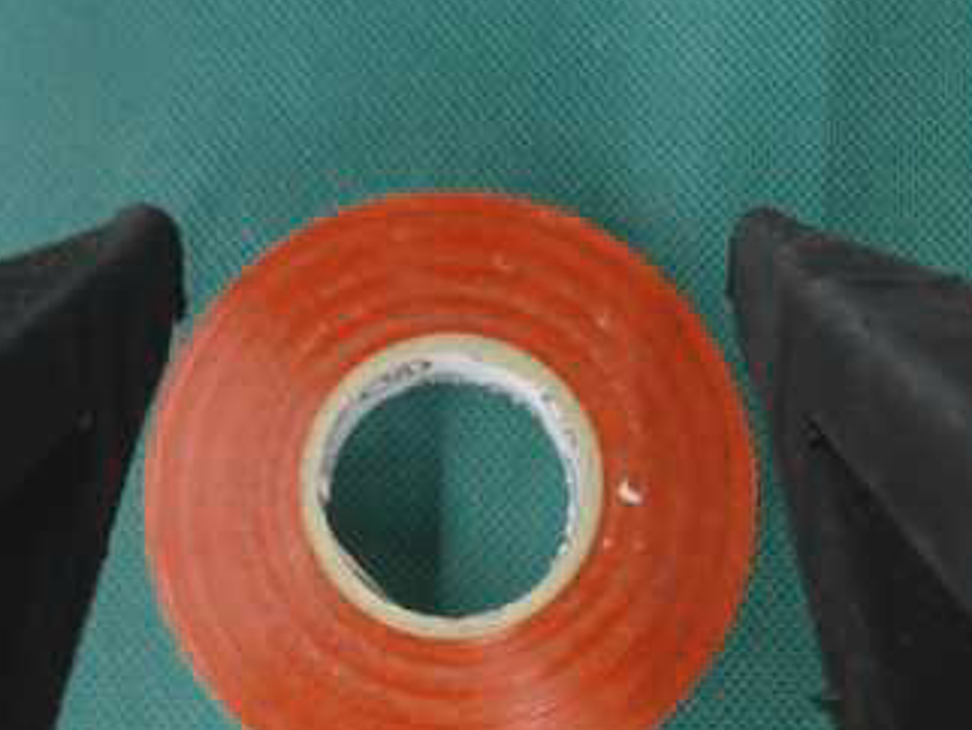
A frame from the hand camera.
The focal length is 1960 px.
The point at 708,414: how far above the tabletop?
1.8cm
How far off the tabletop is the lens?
25.4cm
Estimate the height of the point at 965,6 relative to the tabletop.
0.0cm
